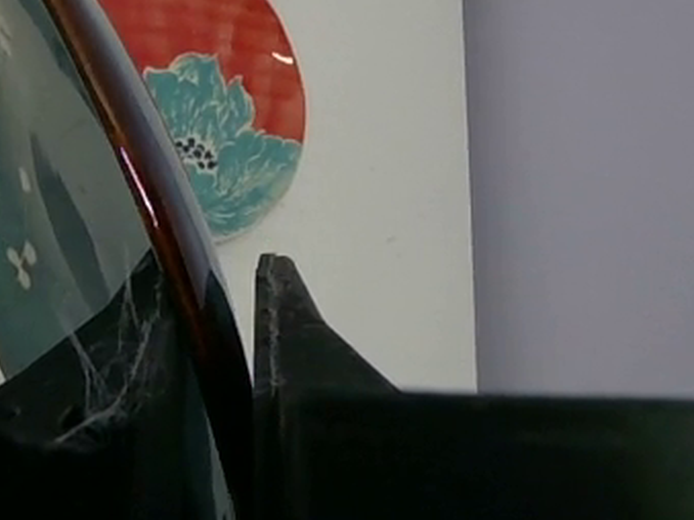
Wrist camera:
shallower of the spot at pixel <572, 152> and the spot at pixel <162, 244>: the spot at pixel <162, 244>
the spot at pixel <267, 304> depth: 11.3 cm
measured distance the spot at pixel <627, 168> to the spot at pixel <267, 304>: 71.4 cm
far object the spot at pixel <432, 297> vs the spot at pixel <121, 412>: the spot at pixel <432, 297>
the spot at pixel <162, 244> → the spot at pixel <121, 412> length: 5.1 cm
